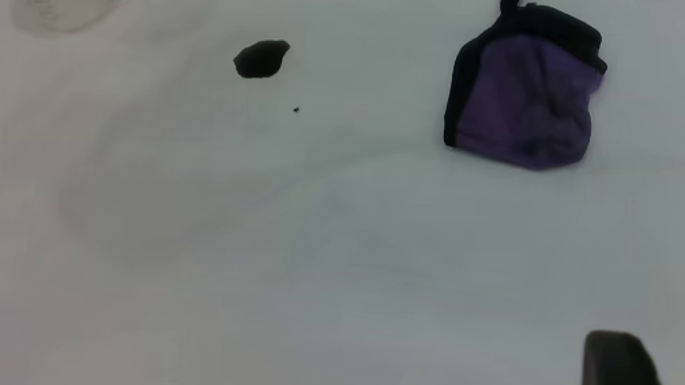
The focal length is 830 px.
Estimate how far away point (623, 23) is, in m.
0.614
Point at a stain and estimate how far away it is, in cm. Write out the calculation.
Position in the image: (260, 59)
Opposite edges: (233, 59), (282, 59)
Span in the image = 282 - 233 = 49 px
Physical span ≈ 3.7 cm
Distance from the camera = focal length × physical span / span in the image = 830 × 3.7 / 49 = 62.7 cm
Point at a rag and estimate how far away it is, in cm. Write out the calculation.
Position in the image: (526, 94)
Opposite edges: (457, 57), (596, 90)
Span in the image = √((596 - 457)² + (90 - 57)²) = 143 px
Physical span ≈ 10.1 cm
Distance from the camera = focal length × physical span / span in the image = 830 × 10.1 / 143 = 58.6 cm
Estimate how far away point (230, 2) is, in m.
0.651
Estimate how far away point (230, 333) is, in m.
0.501
